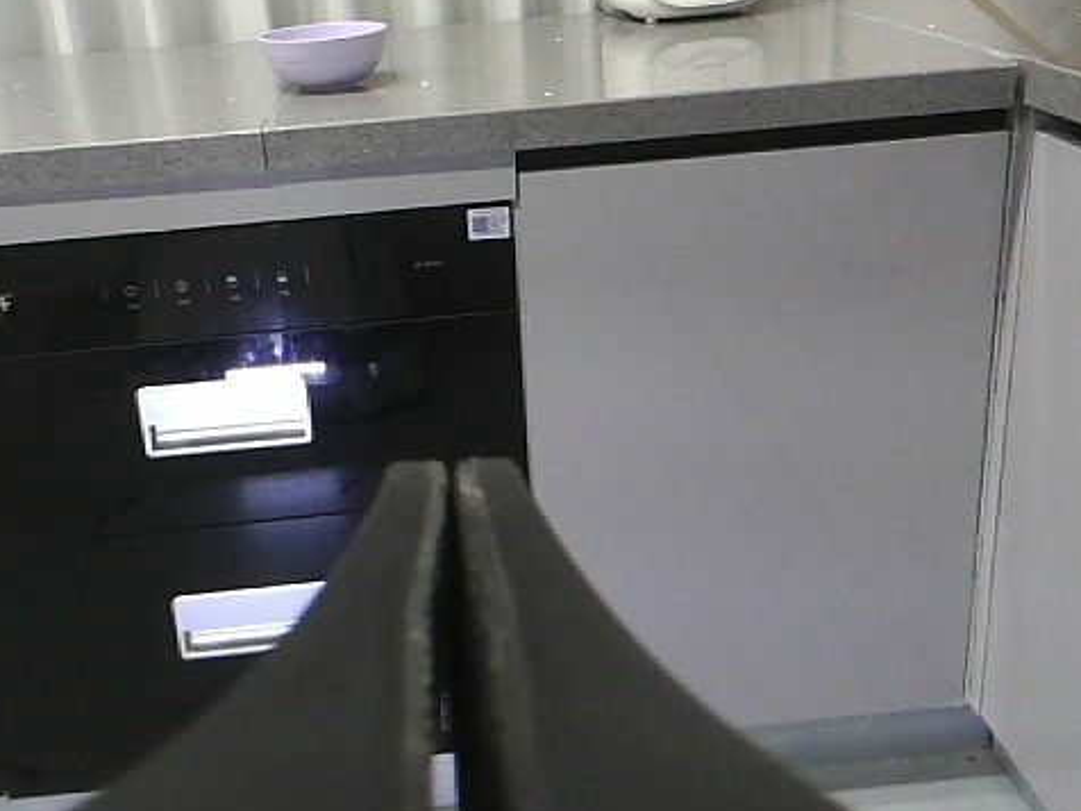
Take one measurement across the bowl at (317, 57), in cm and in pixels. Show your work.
True size ≈ 11.6 cm
Edge pixels: (272, 63), (384, 49)
Size in the image = √((384 - 272)² + (63 - 49)²) = 113 px
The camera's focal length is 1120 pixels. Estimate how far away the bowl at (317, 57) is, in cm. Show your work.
Distance = focal length · true size / size in the image = 1120 · 11.6 / 113 = 115.0 cm
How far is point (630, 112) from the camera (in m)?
1.024
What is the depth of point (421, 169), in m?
1.042
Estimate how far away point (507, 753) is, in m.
0.068
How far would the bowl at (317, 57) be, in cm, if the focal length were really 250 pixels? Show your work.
Distance = focal length · true size / size in the image = 250 · 11.6 / 113 = 25.7 cm
